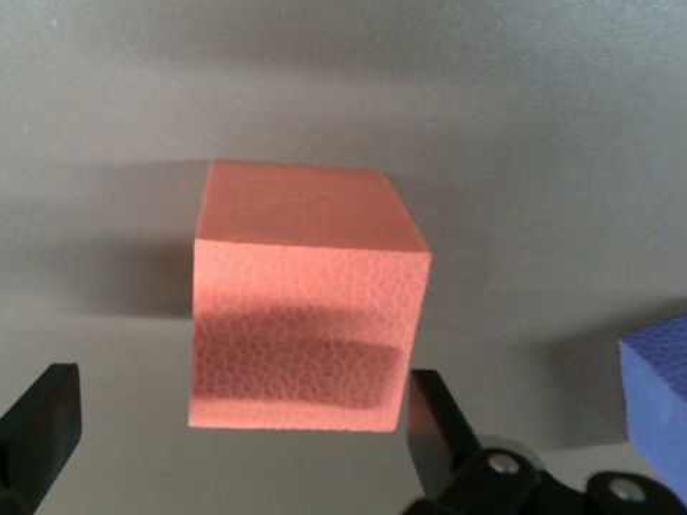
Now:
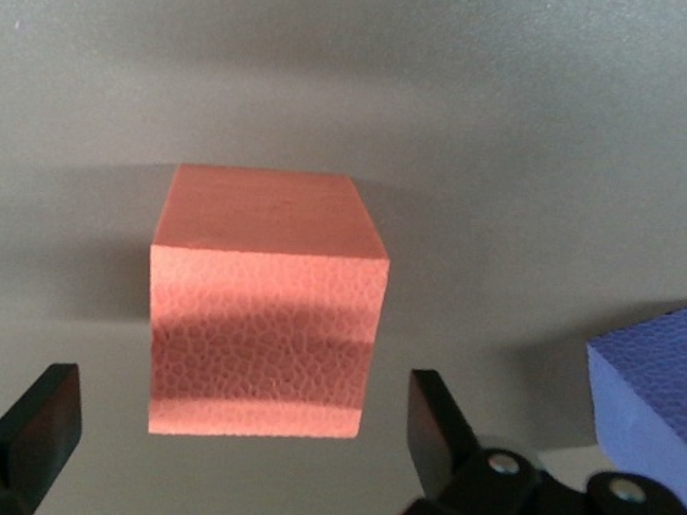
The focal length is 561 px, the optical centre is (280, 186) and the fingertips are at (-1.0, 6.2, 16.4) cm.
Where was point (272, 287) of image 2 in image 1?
[314, 281]
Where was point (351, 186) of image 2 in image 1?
[385, 181]
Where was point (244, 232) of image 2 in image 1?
[285, 227]
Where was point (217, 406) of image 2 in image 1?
[257, 399]
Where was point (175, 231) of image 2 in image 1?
[217, 225]
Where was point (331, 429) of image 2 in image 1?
[369, 422]
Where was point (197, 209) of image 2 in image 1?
[236, 204]
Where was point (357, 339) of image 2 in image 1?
[398, 333]
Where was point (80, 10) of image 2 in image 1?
[116, 8]
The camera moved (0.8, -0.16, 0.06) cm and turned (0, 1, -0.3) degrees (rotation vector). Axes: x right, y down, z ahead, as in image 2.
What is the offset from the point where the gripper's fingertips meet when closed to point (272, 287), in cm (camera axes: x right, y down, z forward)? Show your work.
In image 1: (314, 281)
Lens distortion: small
With the camera's turn undone = (314, 281) rotated by (0, -1, 0.3) degrees = (304, 281)
Disparity in x = 304 − 272 = 32 px
Pixels from centre = 304 − 280 = 24 px
Depth = (focal length × move right − pixels from centre × move ahead) ÷ disparity = (561 × 0.8 − 24 × 0.06) ÷ 32 = (448.8 − 1.44) ÷ 32 = 447.36 ÷ 32 = 14.0 cm
Right of the camera = (x − centre x) × depth ÷ focal length = (272 − 280) × 14.0 ÷ 561 = -0.2 cm
Down from the camera = (y − centre y) × depth ÷ focal length = (287 − 186) × 14.0 ÷ 561 = 2.5 cm
Offset = (right, down, depth) − fingertips = (-0.2, 2.5, 14.0) − (-1.0, 6.2, 16.4) = (0.8, -3.7, -2.4) cm
Is that point where the fingertips would close? no
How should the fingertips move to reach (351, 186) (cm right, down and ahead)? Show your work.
In image 1: (385, 181)
Lens distortion: small
With the camera's turn undone = (385, 181) rotated by (0, -1, 0.3) degrees = (375, 182)
Disparity in x = 375 − 351 = 24 px
Pixels from centre = 375 − 280 = 95 px
Depth = (focal length × move right − pixels from centre × move ahead) ÷ disparity = (561 × 0.8 − 95 × 0.06) ÷ 24 = (448.8 − 5.7) ÷ 24 = 443.1 ÷ 24 = 18.5 cm
Right of the camera = (x − centre x) × depth ÷ focal length = (351 − 280) × 18.5 ÷ 561 = 2.3 cm
Down from the camera = (y − centre y) × depth ÷ focal length = (186 − 186) × 18.5 ÷ 561 = 0.0 cm
Offset = (right, down, depth) − fingertips = (2.3, 0.0, 18.5) − (-1.0, 6.2, 16.4) = (3.3, -6.2, 2.1) cm
Is that point where the fingertips would close? no
